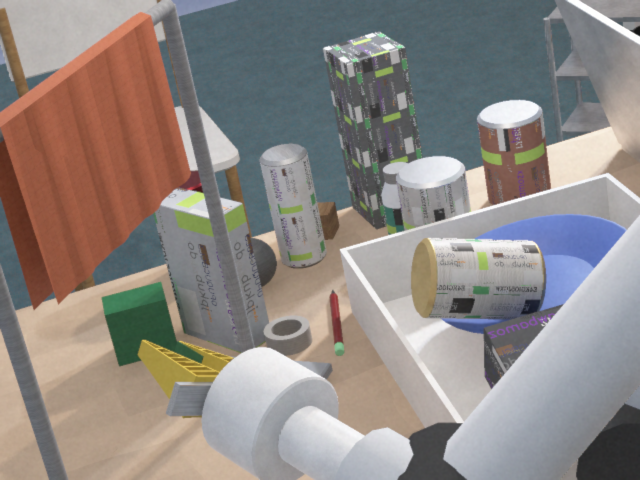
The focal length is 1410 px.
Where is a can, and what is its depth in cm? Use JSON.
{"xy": [477, 278], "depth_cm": 127.4}
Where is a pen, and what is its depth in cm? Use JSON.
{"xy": [336, 324], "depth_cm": 144.4}
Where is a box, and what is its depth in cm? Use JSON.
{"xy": [205, 269], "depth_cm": 142.0}
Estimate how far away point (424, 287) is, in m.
1.288
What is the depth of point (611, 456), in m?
0.946
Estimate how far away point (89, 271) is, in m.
1.106
